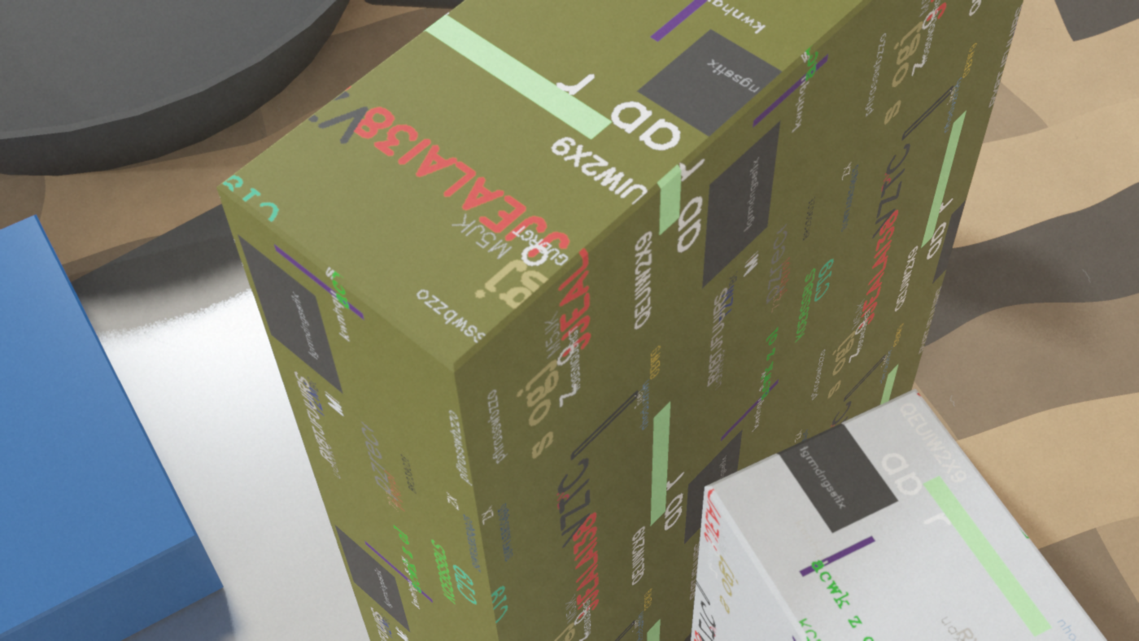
Tell me if pixel <510, 54> is farther away than pixel <307, 465>. Reply YES or NO.
Answer:
NO
Is pixel <729, 623> nearer the camera than pixel <169, 151> is? Reply YES or NO.
Answer:
YES
Which object has the greater depth, pixel <846, 411> or pixel <846, 425>? Reply in plain English.
Answer:
Looks like pixel <846, 411>.
How far from pixel <826, 395> is pixel <729, 623>? No need to be exact. Reply in plain English.
Answer:
It's about 13 centimeters.
camera to pixel <826, 395> distance pls
No need to be exact. Reply in plain English.
Answer:
38 centimeters from the camera.
Can you estimate how far pixel <846, 425> is from pixel <510, 54>? No need to be exact. Reply in plain English.
Answer:
It's about 8 centimeters.
